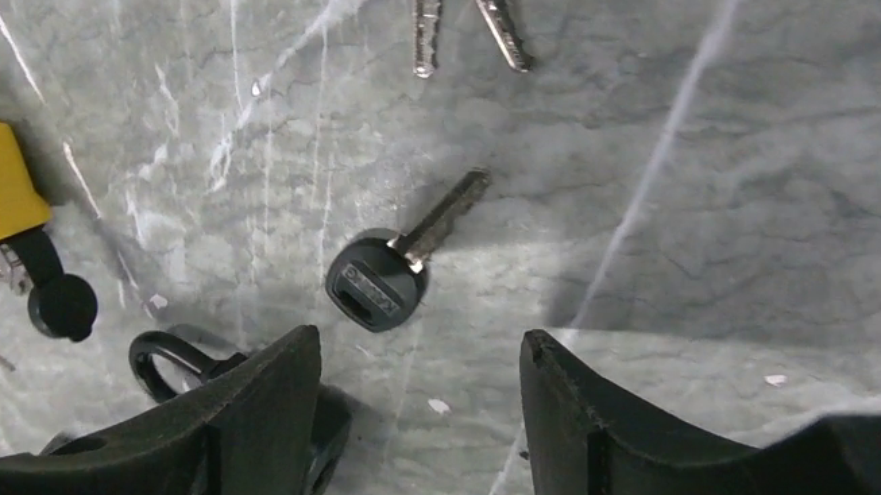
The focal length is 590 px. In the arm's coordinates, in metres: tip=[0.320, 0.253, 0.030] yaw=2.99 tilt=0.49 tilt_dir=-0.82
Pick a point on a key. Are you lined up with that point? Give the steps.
Key: at (379, 273)
Going straight down, the gripper lands at: (451, 296)
Gap right in the picture ≈ -0.019 m
Gap up in the picture ≈ 0.007 m
Picture right, in the arm's axes = (cos(yaw), sin(yaw)) = (cos(2.99), sin(2.99)) = (-0.989, 0.151)
Picture up, in the arm's axes = (-sin(yaw), cos(yaw)) = (-0.151, -0.989)
Move = gap right * picture right + gap up * picture up = -0.019 * (-0.989, 0.151) + 0.007 * (-0.151, -0.989) = (0.018, -0.010) m
New position = tip + move = (0.320, 0.253) + (0.018, -0.010) = (0.338, 0.243) m
Length of the move = sqrt(0.018^2 + (-0.010)^2) = 0.021 m
Lined up (within 0.02 m)? 0.021 >= 0.02, so no
